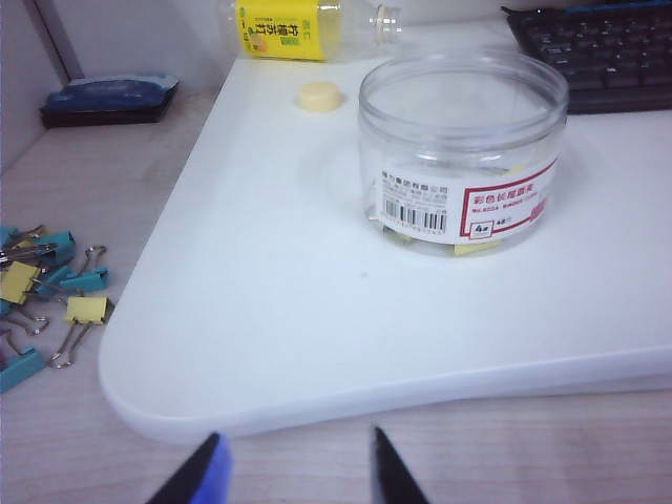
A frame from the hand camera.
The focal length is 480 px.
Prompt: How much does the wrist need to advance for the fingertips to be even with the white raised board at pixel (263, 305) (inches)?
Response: 4.6

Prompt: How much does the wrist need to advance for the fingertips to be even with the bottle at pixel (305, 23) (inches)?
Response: 16.0

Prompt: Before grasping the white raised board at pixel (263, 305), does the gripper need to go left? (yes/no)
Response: Yes.

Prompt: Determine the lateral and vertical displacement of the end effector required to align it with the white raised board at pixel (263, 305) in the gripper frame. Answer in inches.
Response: left 1.2, down 1.9

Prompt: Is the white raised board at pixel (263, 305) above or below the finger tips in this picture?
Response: Above.

